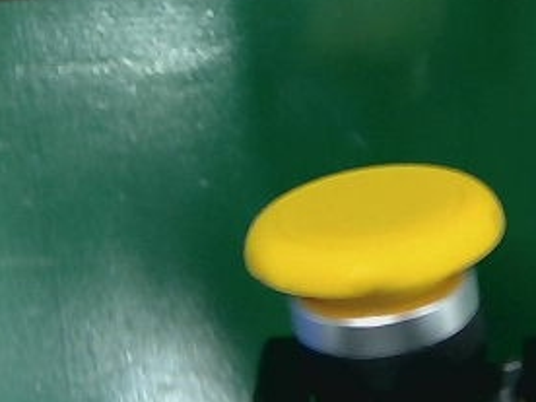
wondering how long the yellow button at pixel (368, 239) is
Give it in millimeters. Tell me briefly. 45mm or so.
